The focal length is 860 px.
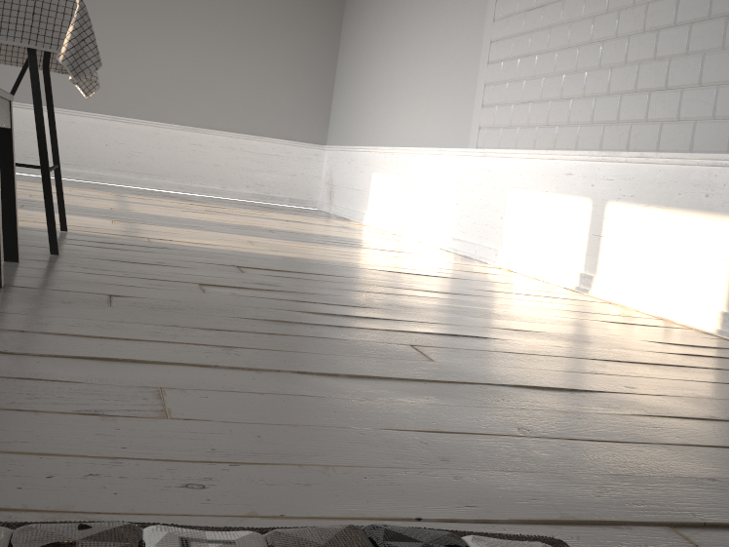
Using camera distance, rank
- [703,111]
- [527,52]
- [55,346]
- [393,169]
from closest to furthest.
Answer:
1. [55,346]
2. [703,111]
3. [527,52]
4. [393,169]

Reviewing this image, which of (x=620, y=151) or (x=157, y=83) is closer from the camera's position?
(x=620, y=151)

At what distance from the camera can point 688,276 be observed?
308 cm

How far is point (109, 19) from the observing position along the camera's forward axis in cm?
726

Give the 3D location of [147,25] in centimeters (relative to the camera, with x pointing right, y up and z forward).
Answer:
(-191, 217, 736)

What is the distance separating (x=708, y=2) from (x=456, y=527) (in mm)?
2643

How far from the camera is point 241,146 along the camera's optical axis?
7.76m

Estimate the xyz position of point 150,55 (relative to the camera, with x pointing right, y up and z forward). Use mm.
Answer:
(-1891, 1922, 7408)

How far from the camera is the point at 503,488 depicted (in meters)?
1.10

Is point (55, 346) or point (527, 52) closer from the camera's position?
point (55, 346)

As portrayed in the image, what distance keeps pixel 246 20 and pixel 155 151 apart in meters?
1.44

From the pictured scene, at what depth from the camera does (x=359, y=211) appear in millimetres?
6826

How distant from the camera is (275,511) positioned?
0.94m

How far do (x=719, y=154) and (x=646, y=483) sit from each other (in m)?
2.02

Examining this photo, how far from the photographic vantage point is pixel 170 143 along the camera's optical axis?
7.57m

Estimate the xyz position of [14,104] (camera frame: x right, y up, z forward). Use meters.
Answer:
(-2.98, 1.42, 7.12)

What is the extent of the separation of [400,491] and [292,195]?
23.0 ft

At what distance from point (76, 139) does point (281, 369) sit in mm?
6351

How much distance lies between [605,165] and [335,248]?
4.34ft

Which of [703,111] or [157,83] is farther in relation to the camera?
[157,83]

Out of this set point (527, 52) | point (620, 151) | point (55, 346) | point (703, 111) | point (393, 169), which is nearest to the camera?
point (55, 346)

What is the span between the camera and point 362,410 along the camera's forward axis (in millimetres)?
1384

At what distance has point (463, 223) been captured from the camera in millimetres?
4921
